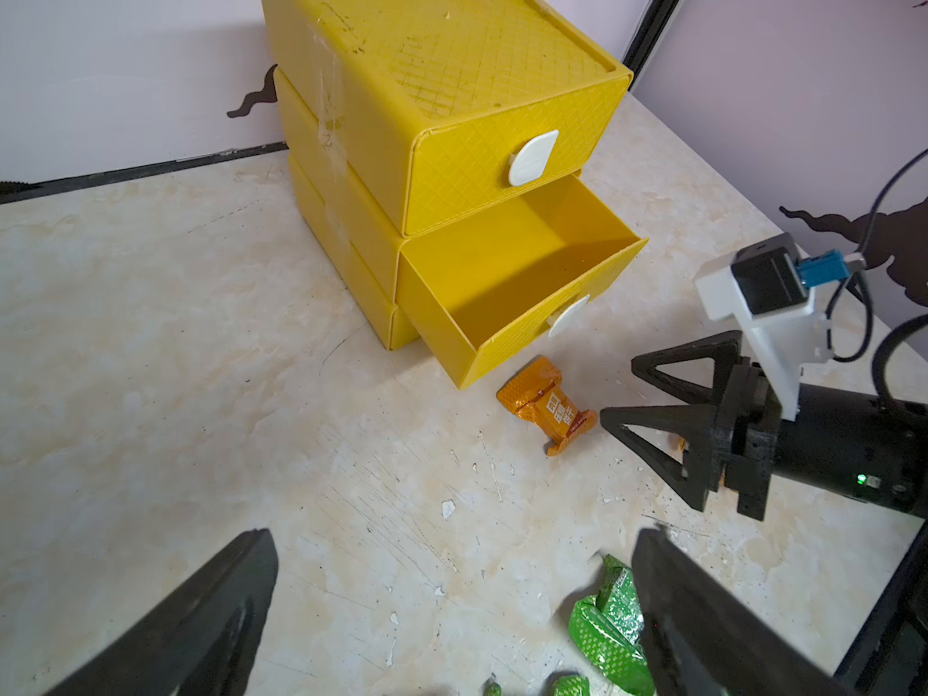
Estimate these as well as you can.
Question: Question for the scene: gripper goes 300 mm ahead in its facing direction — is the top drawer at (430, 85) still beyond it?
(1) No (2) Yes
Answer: 1

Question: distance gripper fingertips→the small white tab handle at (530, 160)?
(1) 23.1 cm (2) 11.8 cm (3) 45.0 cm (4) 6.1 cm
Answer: 1

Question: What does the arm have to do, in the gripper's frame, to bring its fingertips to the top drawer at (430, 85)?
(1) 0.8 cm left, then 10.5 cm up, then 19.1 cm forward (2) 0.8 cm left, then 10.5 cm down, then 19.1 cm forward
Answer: 1

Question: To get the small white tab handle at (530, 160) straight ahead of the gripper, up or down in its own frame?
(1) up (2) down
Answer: 1

